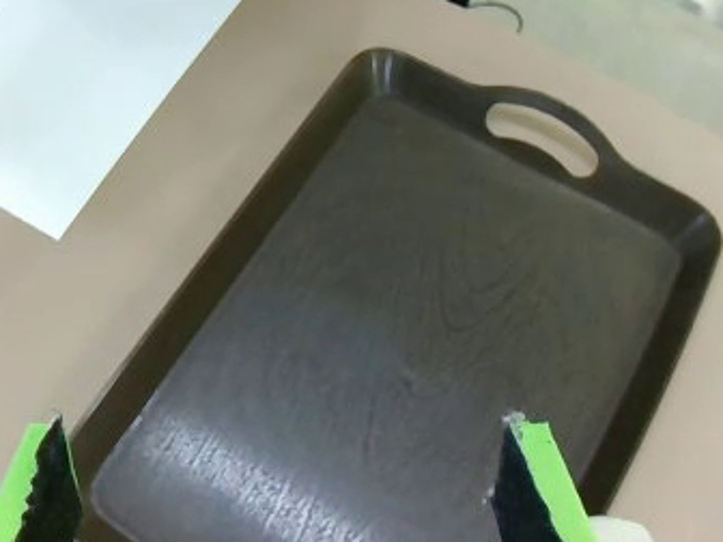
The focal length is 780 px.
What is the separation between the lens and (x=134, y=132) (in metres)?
0.547

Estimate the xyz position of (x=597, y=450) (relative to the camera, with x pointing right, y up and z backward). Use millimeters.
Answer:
(147, -112, -463)

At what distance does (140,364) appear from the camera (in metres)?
0.461

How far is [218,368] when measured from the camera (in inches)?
18.82

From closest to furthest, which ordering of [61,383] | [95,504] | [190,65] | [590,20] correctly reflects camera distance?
[95,504], [61,383], [190,65], [590,20]

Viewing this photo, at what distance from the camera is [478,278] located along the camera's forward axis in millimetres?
504

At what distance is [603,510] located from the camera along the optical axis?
16.64 inches

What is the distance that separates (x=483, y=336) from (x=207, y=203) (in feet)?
0.677

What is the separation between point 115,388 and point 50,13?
0.337 meters

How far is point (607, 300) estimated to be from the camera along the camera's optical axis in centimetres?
50.0

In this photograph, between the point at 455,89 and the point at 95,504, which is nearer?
the point at 95,504

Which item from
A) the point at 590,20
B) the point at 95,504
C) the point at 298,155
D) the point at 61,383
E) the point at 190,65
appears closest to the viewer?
the point at 95,504

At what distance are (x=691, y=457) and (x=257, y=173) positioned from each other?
352 millimetres

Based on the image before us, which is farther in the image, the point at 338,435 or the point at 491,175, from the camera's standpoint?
the point at 491,175

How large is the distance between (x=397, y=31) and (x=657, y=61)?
53.43 inches

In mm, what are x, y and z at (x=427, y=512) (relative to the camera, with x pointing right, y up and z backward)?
(41, -144, -449)

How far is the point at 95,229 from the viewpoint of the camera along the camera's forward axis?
0.519m

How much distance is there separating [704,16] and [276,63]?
1.605 meters

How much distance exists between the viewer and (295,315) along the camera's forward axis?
49.2 cm

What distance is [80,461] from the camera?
0.442 metres

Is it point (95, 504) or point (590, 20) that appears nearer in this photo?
point (95, 504)

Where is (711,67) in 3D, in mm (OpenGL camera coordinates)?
(857, 471, -1717)

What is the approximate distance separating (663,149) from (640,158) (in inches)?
0.91
